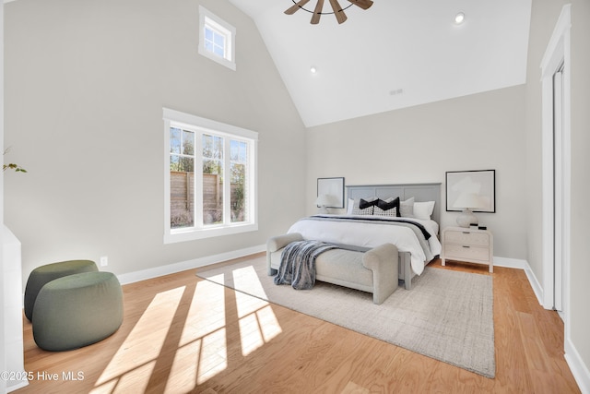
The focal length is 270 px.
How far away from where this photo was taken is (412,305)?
263cm

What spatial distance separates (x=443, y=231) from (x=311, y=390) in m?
3.47

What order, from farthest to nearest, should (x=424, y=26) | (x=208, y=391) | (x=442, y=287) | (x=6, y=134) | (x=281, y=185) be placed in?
(x=281, y=185)
(x=424, y=26)
(x=442, y=287)
(x=6, y=134)
(x=208, y=391)

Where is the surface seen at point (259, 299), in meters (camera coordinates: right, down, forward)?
(-0.38, 1.09, 2.83)

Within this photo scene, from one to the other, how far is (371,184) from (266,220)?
2.26 meters

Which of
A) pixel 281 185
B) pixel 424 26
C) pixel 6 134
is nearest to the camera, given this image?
pixel 6 134

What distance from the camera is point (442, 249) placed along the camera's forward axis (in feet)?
13.6

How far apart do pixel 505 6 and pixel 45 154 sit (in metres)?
5.66

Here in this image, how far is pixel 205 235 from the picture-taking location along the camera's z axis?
420cm

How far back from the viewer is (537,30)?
9.75 feet

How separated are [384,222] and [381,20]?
3.06 m

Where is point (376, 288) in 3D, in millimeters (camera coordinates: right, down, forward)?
(809, 905, 2641)

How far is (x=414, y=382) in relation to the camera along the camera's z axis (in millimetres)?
1579

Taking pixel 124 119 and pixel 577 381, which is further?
pixel 124 119

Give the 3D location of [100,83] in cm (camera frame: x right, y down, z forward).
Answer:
(-227, -132, 310)

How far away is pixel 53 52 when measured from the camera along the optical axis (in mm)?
2777

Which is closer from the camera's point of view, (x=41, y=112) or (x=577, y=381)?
(x=577, y=381)

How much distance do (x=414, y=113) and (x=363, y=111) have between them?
996 mm

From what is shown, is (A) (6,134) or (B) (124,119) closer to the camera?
(A) (6,134)

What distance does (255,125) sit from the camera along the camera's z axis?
5055 millimetres

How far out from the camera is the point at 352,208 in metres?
5.16

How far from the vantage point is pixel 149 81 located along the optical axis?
353cm

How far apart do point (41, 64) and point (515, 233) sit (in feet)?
20.9
